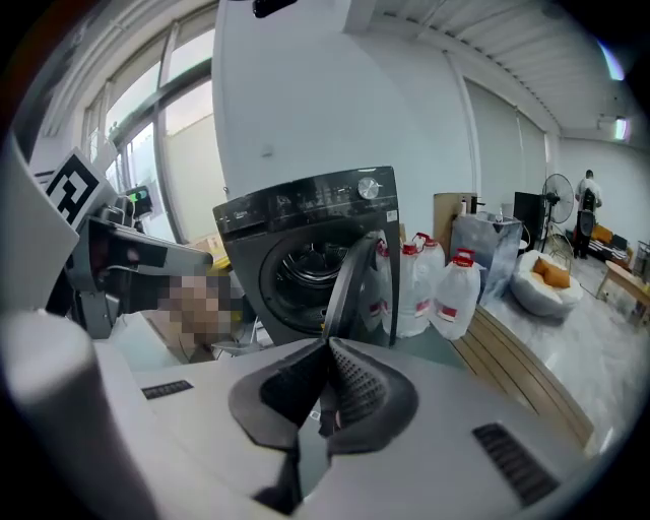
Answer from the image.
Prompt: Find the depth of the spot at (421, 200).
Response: 122.2 cm

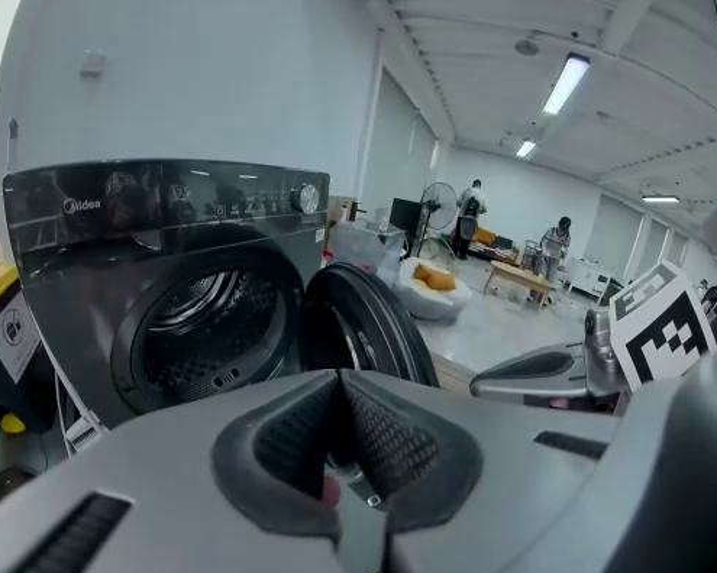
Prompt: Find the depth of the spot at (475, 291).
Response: 329.6 cm

